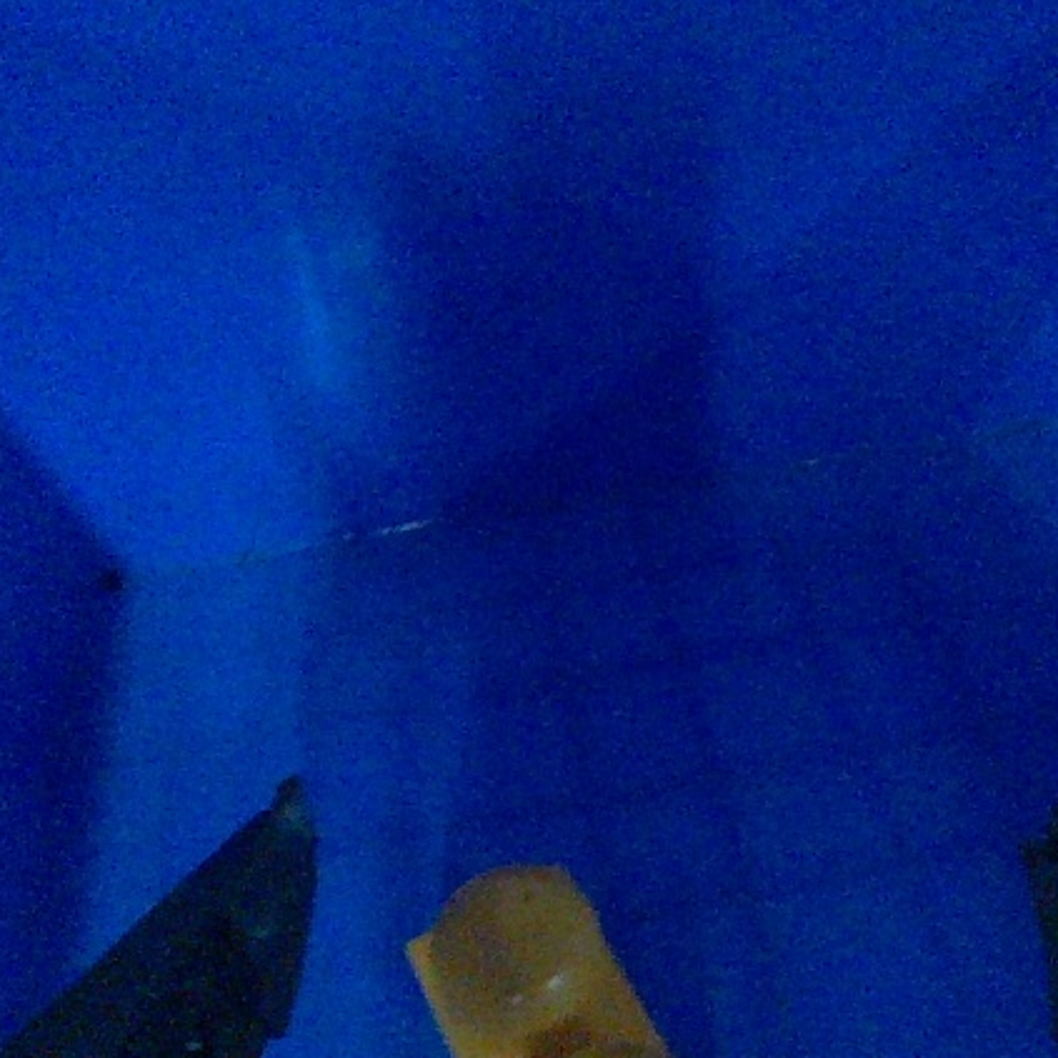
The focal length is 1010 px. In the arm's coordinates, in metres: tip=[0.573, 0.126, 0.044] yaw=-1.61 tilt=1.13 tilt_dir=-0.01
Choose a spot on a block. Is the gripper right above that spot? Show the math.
Block: at (566, 1054)
Spot straight below the gripper: (672, 1017)
Offset right in the picture: about -0.016 m
Offset up in the picture: about -0.007 m
Picture right, in the arm's axes = (cos(yaw), sin(yaw)) = (cos(-1.61), sin(-1.61)) = (-0.039, -0.999)
Picture up, in the arm's axes = (-sin(yaw), cos(yaw)) = (0.999, -0.039)
Move = offset right * picture right + offset up * picture up = -0.016 * (-0.039, -0.999) + (-0.007) * (0.999, -0.039) = (-0.006, 0.016) m
Target = tip + move = (0.573, 0.126) + (-0.006, 0.016) = (0.567, 0.142) m
Distance to move = sqrt((-0.006)^2 + 0.016^2) = 0.017 m
Lined up (within 0.02 m)? 0.017 < 0.02, so yes
